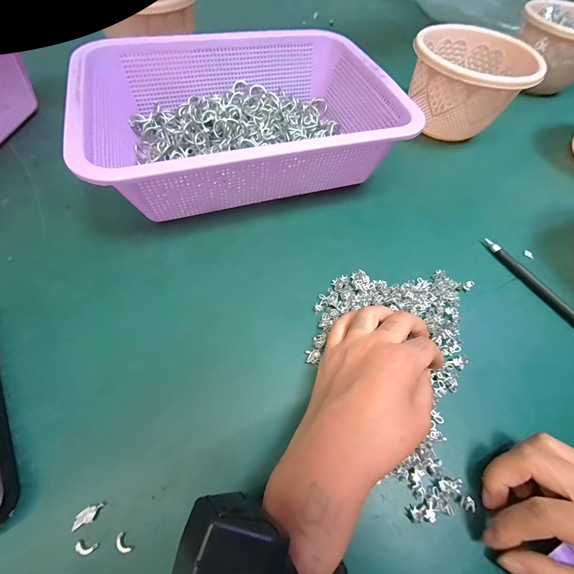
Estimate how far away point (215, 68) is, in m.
0.25
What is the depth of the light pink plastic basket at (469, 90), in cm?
35.4
